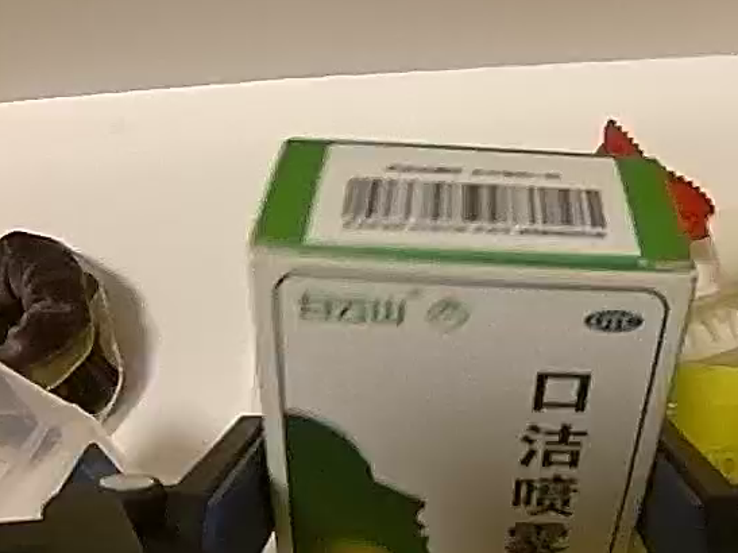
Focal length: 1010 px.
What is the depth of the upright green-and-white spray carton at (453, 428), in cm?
12.6
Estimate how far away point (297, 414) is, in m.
0.122
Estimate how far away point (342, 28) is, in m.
0.298
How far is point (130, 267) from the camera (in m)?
0.281
